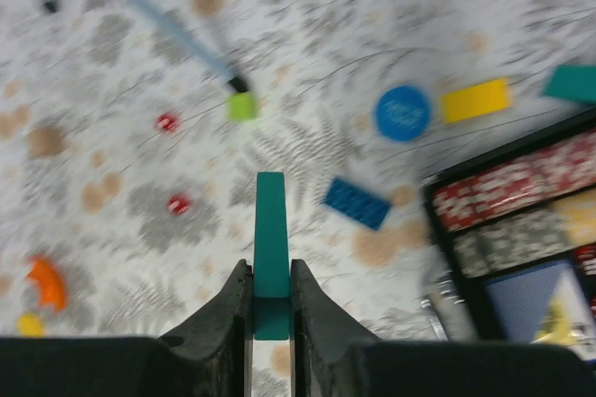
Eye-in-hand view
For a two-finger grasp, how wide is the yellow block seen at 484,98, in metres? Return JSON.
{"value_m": 0.024}
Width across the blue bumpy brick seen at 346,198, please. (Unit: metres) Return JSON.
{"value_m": 0.029}
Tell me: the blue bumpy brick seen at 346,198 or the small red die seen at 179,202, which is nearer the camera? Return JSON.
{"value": "blue bumpy brick"}
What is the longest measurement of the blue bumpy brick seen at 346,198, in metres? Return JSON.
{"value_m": 0.060}
